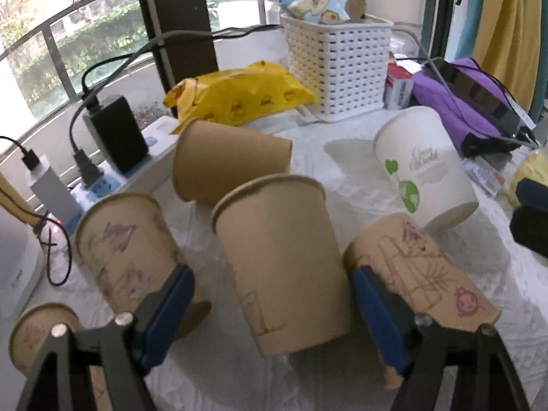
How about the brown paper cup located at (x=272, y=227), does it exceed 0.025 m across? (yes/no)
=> yes
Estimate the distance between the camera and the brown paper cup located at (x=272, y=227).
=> 0.119 m
